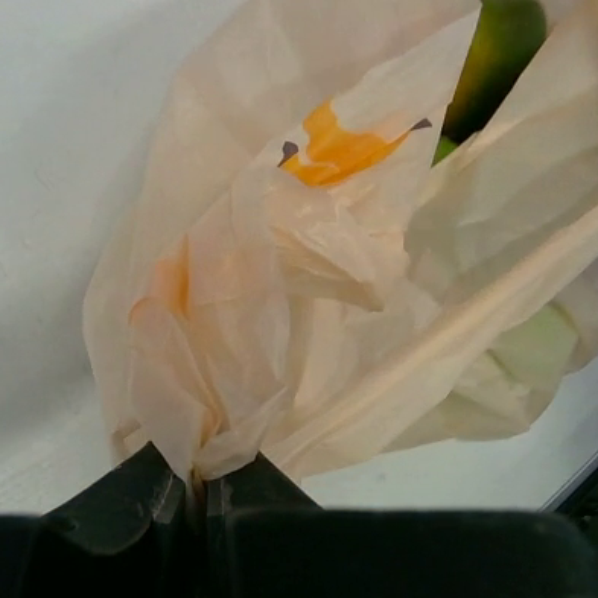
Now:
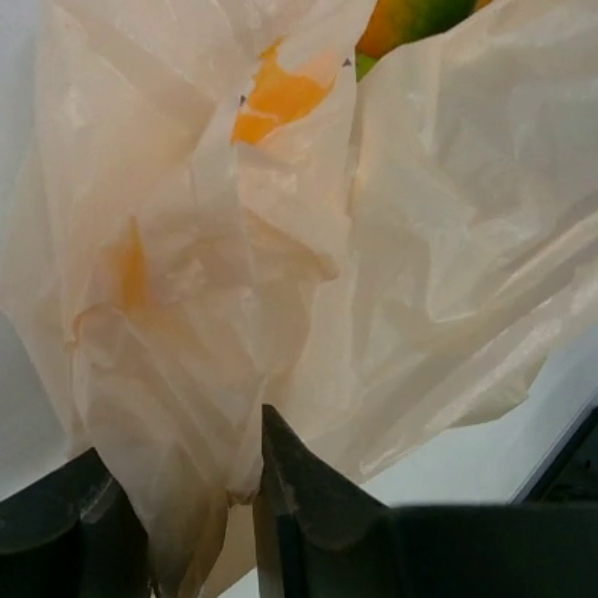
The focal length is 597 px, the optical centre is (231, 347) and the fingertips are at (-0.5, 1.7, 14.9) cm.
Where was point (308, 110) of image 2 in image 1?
[372, 162]
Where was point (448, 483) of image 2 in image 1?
[481, 485]
